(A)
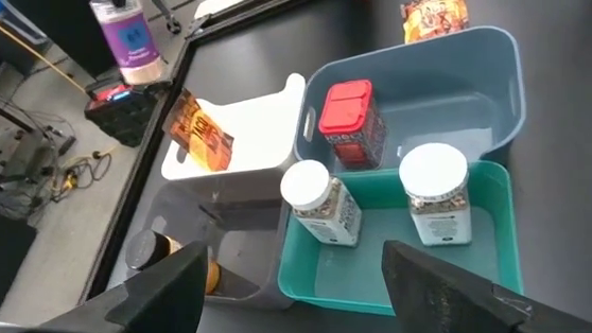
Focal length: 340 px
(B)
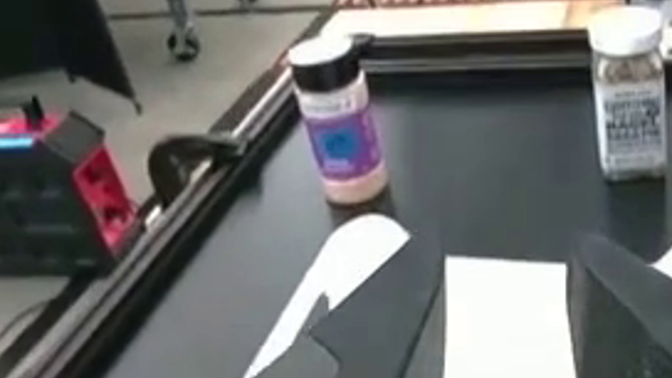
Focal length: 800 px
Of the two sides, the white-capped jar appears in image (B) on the right.
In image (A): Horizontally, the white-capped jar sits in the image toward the right.
